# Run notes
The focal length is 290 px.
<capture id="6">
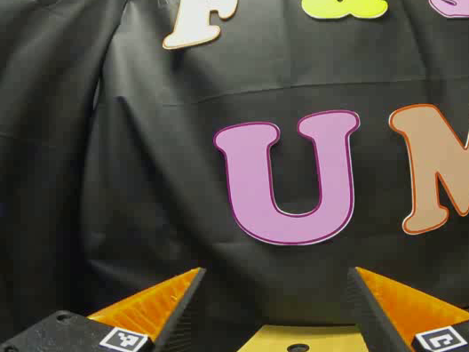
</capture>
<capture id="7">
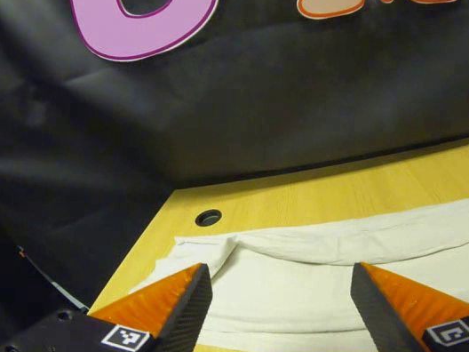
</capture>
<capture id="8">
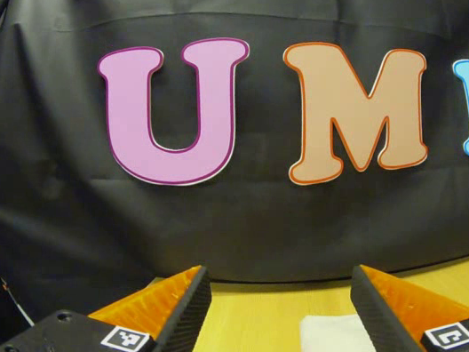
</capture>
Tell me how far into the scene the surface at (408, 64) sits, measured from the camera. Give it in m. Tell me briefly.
Around 0.480 metres.

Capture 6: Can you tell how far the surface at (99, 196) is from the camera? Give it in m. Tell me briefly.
Looks like 0.675 metres.

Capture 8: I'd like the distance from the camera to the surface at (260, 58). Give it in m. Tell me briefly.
It's about 0.499 metres away.

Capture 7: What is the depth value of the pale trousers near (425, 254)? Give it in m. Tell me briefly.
About 0.276 metres from the camera.

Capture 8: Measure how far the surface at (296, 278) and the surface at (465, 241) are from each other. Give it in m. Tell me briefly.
It's about 0.459 metres.

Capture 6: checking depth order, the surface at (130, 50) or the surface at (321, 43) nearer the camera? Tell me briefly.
The surface at (321, 43) is nearer.

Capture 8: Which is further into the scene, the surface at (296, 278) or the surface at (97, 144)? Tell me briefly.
The surface at (296, 278) sits farther back.

